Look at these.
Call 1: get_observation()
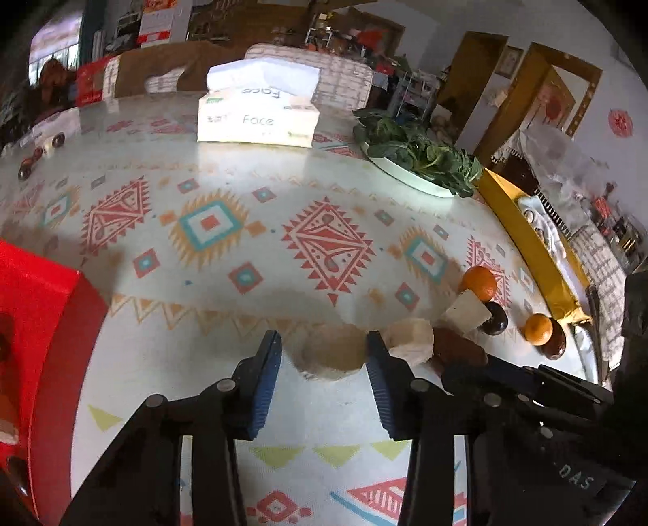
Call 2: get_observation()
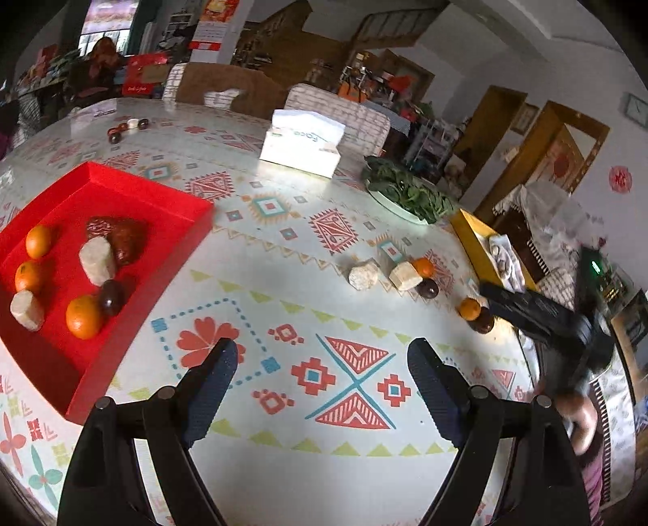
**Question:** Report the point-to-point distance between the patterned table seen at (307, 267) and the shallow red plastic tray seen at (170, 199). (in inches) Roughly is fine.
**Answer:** 7 inches

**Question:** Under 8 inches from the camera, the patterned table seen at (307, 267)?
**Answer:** no

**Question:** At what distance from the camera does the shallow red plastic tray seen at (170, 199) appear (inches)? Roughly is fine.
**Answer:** 9 inches

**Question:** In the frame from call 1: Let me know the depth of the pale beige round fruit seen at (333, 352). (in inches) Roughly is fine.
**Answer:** 4 inches

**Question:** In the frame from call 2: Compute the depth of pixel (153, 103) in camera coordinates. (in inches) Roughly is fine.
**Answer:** 19 inches

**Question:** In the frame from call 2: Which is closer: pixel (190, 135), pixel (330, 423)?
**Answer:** pixel (330, 423)

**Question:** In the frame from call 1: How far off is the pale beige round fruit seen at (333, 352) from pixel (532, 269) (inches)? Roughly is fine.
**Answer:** 13 inches

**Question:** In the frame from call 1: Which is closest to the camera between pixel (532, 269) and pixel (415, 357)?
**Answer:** pixel (415, 357)

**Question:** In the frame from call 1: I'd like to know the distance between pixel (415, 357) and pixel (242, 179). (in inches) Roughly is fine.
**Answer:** 8 inches

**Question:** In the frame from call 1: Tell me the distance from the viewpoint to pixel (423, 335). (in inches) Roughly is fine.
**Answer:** 5 inches

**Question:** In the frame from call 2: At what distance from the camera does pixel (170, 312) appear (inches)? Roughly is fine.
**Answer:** 7 inches

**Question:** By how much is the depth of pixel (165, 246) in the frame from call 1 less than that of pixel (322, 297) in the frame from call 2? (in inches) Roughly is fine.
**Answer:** 4 inches

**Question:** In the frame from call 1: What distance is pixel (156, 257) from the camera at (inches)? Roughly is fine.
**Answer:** 5 inches

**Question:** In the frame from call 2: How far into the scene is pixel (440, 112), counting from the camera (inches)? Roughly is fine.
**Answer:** 140 inches

